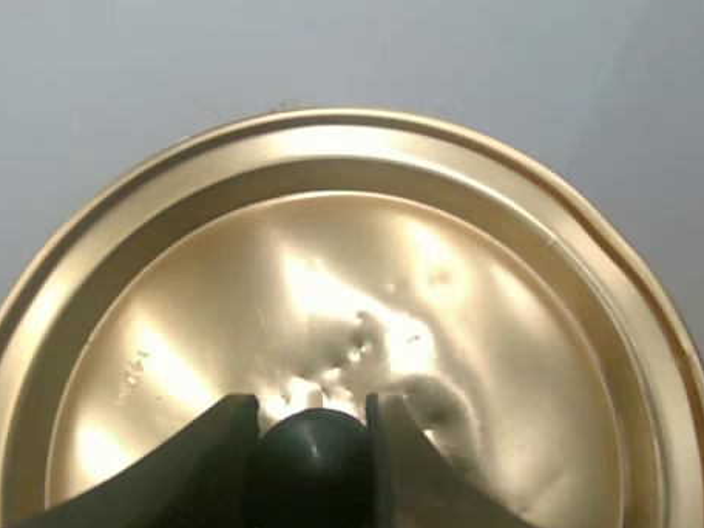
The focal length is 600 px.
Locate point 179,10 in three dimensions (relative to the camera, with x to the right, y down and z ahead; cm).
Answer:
(-9.5, -14.1, 33.7)

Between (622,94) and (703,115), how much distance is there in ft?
0.313

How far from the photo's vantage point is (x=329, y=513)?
11.4 centimetres

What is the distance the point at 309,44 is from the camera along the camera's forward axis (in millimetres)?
369

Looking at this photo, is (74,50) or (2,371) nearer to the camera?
(2,371)

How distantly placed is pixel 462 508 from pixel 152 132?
328 mm

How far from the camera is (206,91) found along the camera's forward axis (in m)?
0.357

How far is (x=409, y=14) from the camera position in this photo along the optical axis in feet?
1.268

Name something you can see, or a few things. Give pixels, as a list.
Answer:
- golden lid (491, 334)

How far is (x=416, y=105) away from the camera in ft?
1.342

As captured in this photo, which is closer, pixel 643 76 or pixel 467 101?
pixel 467 101

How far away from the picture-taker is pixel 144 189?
15.5cm

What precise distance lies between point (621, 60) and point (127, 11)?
1.170 ft

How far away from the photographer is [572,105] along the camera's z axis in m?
0.456

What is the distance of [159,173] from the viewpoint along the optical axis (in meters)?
0.155

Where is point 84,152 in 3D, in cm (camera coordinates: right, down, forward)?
(-15.1, -6.3, 34.4)

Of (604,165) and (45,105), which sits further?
(604,165)

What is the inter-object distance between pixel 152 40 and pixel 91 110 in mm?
51
